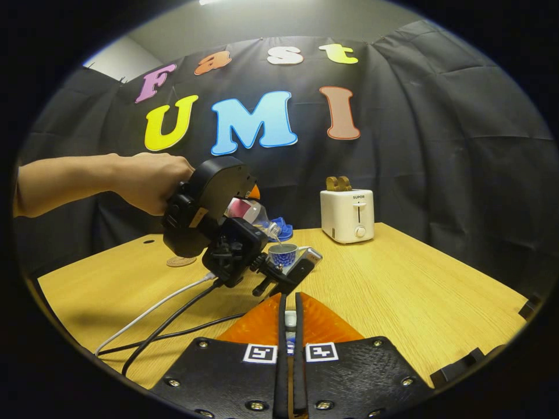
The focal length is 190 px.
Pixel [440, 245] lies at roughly 48.7 cm from the camera.
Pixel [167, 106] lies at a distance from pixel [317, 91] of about 75.3 cm.
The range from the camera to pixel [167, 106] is 69.8 cm.
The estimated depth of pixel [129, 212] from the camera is 77.5 cm.
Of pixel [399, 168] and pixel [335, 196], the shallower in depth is pixel [335, 196].
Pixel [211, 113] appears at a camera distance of 70.2 cm.
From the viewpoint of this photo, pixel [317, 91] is 67.0 cm away.
